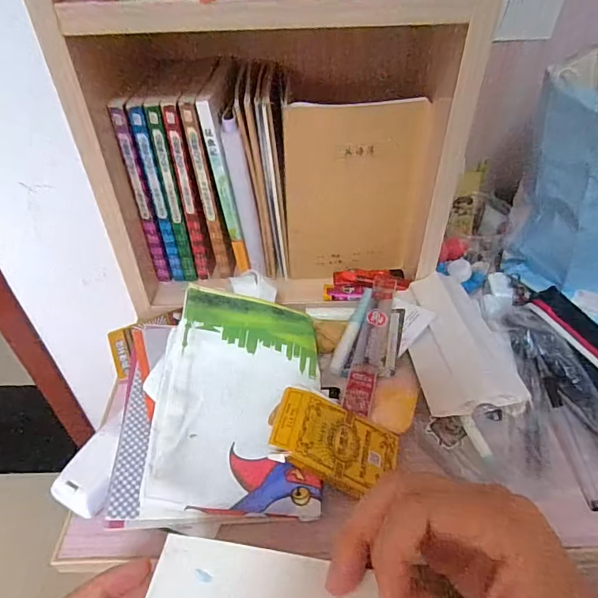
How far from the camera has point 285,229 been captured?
49.5cm

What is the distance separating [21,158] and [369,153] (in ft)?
1.551

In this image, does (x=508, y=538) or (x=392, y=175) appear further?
(x=392, y=175)

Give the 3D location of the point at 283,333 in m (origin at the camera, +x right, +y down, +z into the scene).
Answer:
(-0.015, 0.032, 0.418)

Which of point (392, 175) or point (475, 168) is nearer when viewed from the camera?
point (392, 175)

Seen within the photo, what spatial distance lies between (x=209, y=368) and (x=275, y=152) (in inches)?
8.57

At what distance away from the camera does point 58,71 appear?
33.7cm

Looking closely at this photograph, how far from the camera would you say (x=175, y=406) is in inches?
14.34

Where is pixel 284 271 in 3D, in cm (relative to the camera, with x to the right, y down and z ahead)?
(-1.7, -3.3, 53.0)

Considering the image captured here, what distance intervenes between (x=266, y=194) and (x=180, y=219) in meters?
0.097

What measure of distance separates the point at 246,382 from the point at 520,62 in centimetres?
47.6

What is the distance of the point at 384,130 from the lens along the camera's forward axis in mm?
427

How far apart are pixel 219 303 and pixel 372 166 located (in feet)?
0.676

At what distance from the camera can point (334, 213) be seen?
1.586 feet

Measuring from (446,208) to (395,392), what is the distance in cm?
18.1

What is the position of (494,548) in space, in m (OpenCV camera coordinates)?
(0.080, 0.102, 0.182)

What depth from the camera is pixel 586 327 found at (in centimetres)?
44.1

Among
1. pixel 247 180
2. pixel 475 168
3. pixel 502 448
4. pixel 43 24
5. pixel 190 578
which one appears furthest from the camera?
pixel 475 168

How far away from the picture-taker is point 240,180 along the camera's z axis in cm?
45.7

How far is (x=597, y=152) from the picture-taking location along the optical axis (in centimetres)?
36.8

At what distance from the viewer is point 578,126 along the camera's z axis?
370mm

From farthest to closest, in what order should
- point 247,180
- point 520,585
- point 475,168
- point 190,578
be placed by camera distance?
point 475,168
point 247,180
point 190,578
point 520,585

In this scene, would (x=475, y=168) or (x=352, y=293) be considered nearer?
(x=352, y=293)
